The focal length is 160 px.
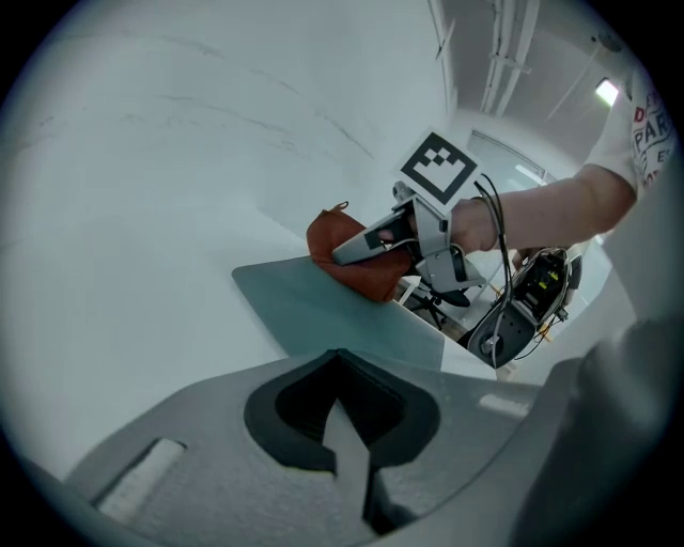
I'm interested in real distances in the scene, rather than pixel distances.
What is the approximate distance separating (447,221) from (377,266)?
0.092m

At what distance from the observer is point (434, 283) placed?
0.537ft

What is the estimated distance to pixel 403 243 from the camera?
168mm

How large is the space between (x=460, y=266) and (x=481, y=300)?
8.973 feet

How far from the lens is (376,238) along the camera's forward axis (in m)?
0.169

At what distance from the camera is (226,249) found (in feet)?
0.691

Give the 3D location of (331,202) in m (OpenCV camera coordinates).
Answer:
(-0.038, -0.280, 0.617)

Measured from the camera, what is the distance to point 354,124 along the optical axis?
454mm

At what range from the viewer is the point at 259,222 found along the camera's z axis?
0.322 metres

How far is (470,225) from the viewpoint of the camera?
0.445 ft

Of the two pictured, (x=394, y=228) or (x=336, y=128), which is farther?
(x=336, y=128)

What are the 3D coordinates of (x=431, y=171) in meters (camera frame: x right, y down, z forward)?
(0.077, -0.086, 0.114)

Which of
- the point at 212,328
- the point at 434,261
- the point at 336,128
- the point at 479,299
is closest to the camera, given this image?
the point at 212,328

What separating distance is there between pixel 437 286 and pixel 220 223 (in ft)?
1.202

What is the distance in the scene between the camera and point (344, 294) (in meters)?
0.211

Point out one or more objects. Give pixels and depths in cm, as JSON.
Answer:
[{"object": "cloth", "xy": [364, 281], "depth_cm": 20.2}]

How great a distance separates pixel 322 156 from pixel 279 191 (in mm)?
186

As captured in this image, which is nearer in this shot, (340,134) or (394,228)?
(394,228)
